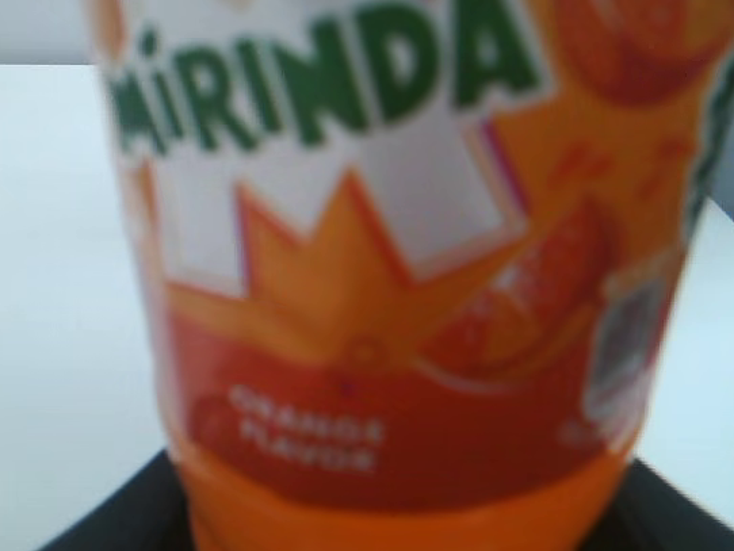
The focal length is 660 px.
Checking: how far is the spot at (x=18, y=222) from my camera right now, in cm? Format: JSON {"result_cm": 36.6}
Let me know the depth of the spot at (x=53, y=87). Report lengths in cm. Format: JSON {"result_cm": 58.1}
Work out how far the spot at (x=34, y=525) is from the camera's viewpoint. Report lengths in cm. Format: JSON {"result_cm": 20.3}
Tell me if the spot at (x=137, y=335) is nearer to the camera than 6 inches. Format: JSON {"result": false}
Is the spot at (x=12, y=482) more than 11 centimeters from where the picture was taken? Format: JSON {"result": true}
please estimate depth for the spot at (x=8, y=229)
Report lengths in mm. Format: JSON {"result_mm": 360}
